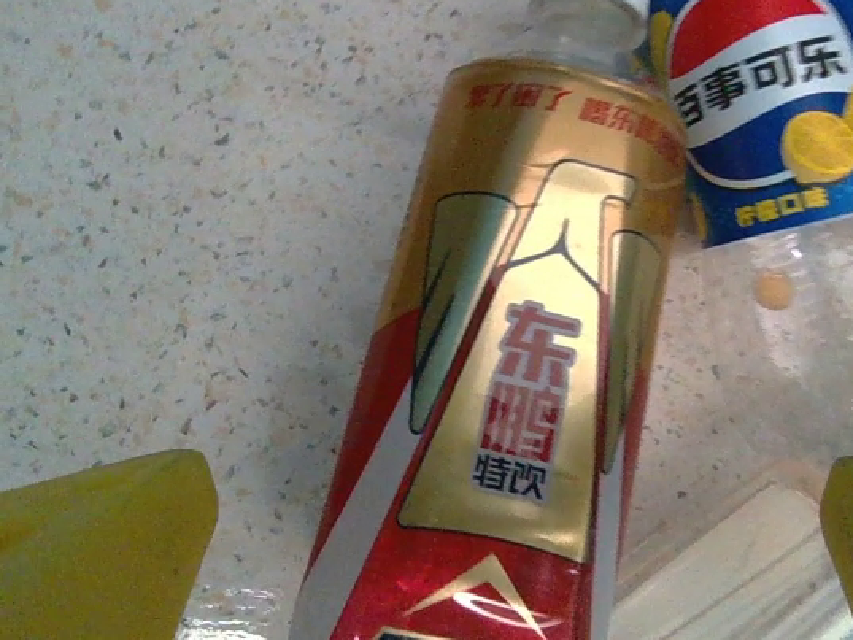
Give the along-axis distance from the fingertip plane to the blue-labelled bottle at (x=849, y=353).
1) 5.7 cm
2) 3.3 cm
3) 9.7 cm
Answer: 1
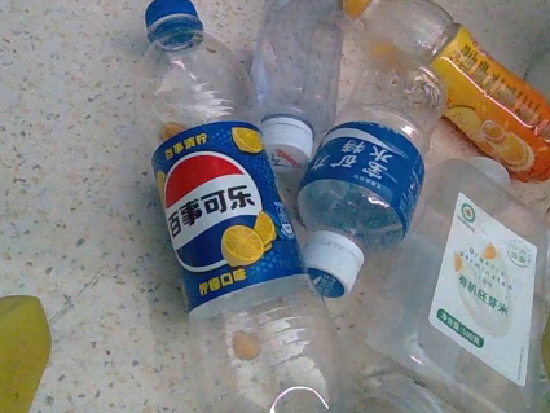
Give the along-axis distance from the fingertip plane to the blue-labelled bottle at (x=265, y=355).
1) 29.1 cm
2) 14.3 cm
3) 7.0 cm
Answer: 3
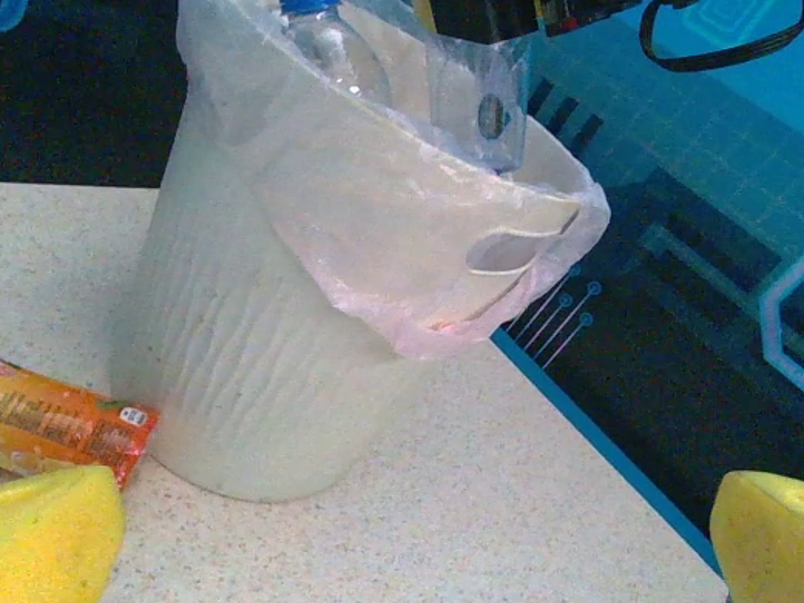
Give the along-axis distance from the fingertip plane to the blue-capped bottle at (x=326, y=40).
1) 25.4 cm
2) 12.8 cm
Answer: 1
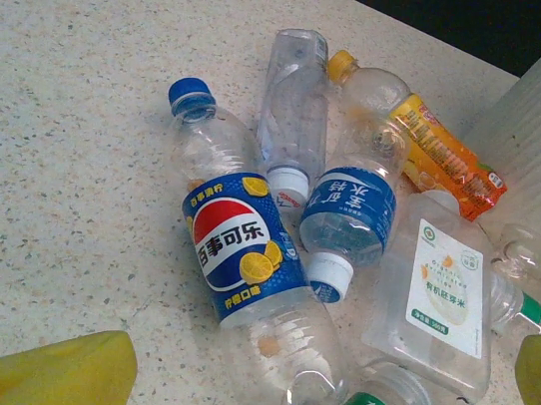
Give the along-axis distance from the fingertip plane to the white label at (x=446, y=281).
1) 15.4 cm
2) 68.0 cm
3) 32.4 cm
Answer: 1
